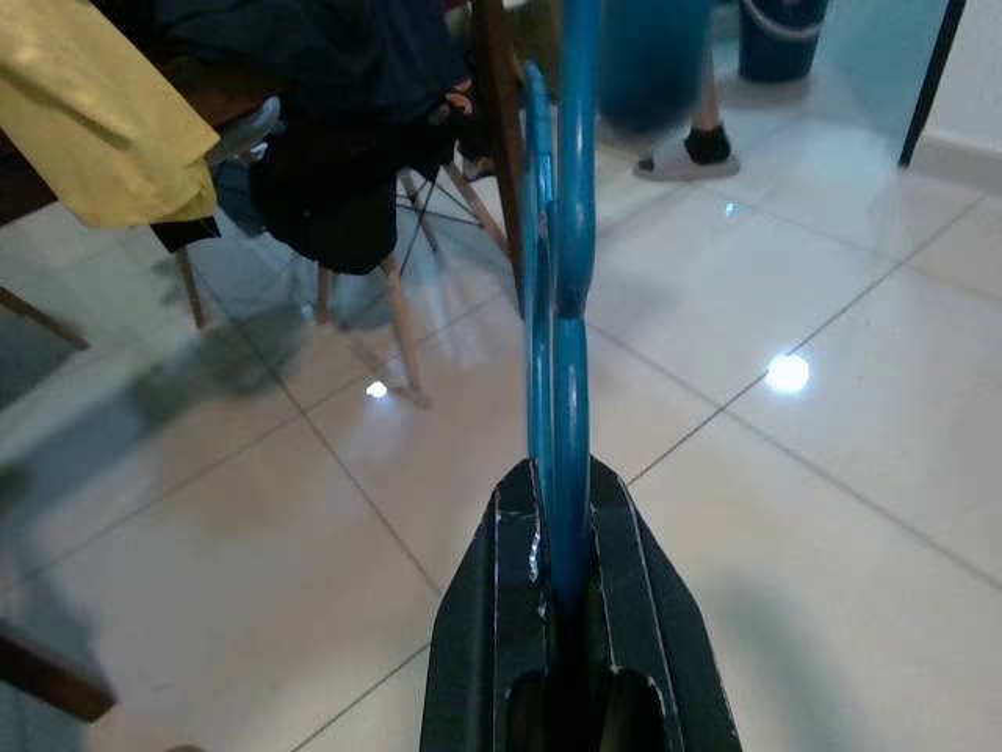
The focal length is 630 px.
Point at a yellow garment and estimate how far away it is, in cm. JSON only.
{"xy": [116, 141], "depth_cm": 50.9}
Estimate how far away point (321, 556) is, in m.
0.912
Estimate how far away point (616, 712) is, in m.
0.065
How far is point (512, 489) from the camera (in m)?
0.090
